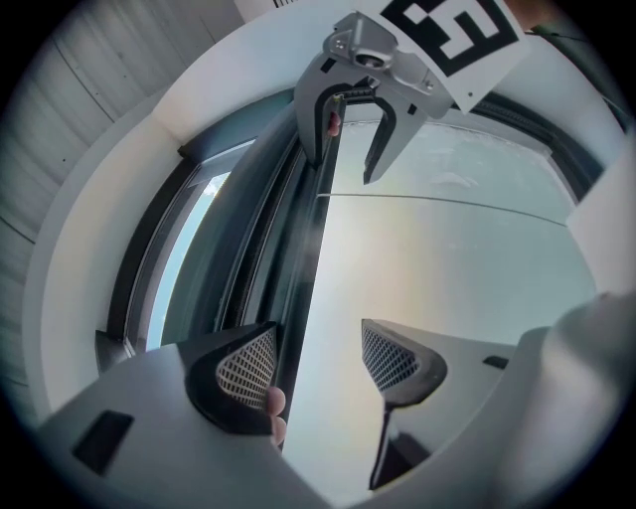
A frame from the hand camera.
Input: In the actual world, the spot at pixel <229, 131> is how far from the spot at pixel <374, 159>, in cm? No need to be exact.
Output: 61
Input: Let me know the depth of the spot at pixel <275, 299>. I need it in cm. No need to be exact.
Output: 10
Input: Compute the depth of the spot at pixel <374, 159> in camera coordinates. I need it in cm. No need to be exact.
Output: 13
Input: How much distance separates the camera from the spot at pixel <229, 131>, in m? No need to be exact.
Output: 0.43
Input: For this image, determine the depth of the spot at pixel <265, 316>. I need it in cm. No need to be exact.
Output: 9
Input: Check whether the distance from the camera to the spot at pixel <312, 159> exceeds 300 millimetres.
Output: no
